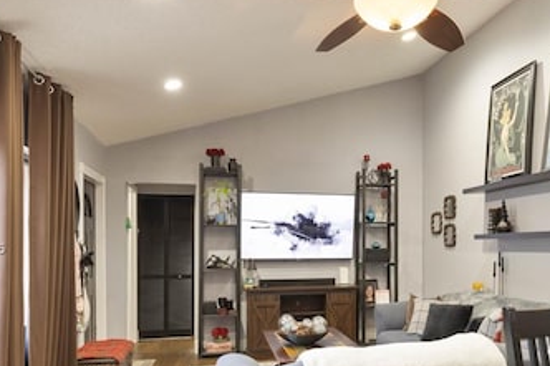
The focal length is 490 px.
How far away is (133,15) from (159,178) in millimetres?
3287

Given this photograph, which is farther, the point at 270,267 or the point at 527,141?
the point at 270,267

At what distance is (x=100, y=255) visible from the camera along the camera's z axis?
5634mm

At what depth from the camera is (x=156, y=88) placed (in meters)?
4.30

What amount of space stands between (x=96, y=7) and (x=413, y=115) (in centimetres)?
449

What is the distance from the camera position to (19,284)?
267cm

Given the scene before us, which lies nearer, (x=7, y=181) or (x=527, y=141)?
(x=7, y=181)

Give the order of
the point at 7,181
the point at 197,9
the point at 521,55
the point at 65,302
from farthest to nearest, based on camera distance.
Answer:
the point at 521,55 > the point at 65,302 > the point at 197,9 > the point at 7,181

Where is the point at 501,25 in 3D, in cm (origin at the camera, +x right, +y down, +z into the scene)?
(216, -148, 468)

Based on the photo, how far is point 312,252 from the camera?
19.5 ft

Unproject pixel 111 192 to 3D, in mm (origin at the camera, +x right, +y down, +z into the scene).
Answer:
(-1878, 152, 5940)

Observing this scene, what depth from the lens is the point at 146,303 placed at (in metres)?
6.43

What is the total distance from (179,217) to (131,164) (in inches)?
38.1

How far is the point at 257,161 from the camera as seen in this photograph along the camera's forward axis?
6.09 m

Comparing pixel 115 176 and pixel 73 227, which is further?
pixel 115 176

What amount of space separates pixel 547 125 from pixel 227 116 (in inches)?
138

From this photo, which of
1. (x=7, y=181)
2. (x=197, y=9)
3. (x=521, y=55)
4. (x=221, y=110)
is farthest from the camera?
(x=221, y=110)

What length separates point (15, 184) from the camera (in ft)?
8.79

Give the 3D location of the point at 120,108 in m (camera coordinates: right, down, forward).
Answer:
(-1.36, -0.63, 4.66)

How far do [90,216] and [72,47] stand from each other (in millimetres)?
2788

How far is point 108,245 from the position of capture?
19.2 ft

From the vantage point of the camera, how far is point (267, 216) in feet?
19.5

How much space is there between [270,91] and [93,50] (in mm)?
2345
